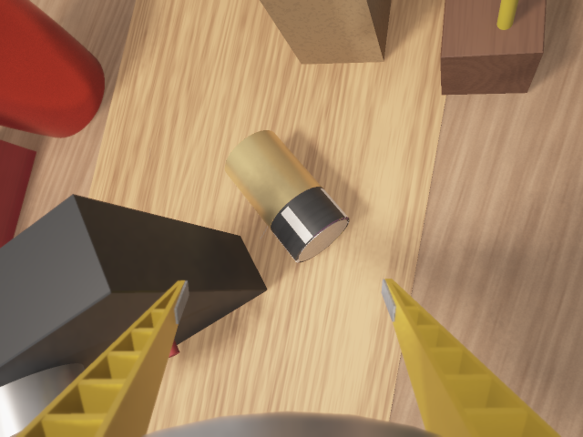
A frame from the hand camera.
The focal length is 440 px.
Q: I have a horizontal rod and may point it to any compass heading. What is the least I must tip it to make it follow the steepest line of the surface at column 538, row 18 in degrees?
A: 0
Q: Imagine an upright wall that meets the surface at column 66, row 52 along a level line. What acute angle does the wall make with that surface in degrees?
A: 6
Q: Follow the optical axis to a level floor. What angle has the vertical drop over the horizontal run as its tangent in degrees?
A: 69
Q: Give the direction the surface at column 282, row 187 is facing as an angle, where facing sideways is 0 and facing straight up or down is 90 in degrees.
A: 77
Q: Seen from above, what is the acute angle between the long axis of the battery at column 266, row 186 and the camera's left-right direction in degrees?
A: 51
